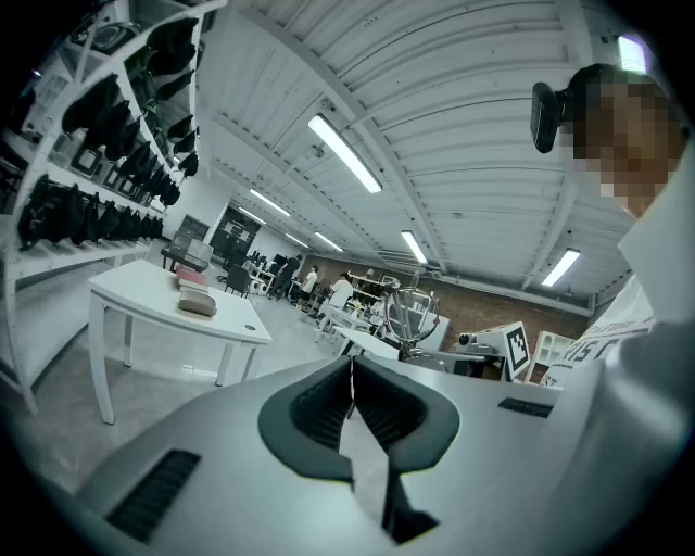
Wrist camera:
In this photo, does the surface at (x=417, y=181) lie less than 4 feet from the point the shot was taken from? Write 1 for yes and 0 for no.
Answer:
0
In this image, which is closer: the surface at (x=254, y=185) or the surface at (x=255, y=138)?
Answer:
The surface at (x=255, y=138) is nearer the lens.
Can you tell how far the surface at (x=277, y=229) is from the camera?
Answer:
Somewhere near 15.2 feet.
